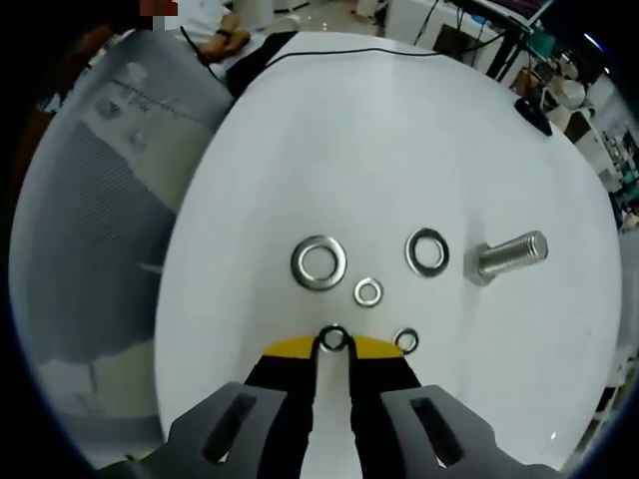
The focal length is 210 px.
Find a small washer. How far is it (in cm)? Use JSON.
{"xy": [369, 281], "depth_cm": 13.4}
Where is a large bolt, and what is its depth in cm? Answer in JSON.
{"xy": [484, 261], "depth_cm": 11.7}
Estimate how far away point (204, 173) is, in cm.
15.8
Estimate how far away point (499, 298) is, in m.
0.127
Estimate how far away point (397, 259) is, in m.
0.137
